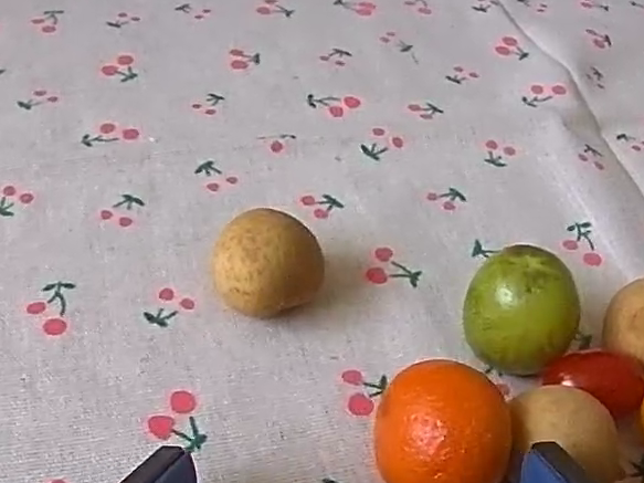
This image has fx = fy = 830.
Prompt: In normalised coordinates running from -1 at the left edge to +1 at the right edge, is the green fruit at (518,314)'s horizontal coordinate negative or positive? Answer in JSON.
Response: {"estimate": "positive"}

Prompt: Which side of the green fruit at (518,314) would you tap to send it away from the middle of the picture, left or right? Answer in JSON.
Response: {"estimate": "left"}

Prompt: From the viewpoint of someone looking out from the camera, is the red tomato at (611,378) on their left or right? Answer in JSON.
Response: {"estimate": "right"}

